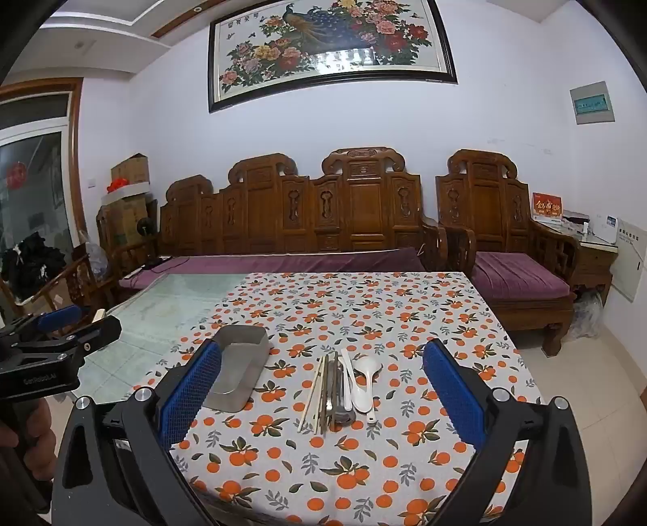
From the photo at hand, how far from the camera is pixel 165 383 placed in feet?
0.237

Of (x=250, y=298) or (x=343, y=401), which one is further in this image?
(x=250, y=298)

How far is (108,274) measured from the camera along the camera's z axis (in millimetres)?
1467

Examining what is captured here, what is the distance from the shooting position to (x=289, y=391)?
0.423 m

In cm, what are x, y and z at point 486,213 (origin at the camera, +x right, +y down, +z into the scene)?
(104.3, -37.5, 129.7)

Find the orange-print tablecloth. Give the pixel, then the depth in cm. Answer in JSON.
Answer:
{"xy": [364, 299], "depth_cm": 72.4}

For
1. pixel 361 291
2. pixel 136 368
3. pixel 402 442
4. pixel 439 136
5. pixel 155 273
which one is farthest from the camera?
pixel 155 273

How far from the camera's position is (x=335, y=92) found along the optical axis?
4.323 feet

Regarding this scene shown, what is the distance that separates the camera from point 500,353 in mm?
422

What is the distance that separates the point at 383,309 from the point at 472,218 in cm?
111.5

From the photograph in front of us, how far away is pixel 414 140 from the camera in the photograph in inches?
52.36

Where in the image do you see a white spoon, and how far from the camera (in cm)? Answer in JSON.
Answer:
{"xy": [368, 365], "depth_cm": 44.6}

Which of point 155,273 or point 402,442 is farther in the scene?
point 155,273

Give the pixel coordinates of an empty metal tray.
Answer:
(238, 372)

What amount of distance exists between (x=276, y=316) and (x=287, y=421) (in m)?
0.352

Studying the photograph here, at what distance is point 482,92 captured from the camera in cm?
106.6

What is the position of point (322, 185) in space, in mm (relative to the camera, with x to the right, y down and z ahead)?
(6, -560, 1522)

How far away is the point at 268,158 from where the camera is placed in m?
1.550

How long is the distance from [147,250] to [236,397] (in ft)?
6.453

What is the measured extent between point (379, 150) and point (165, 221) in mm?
1824
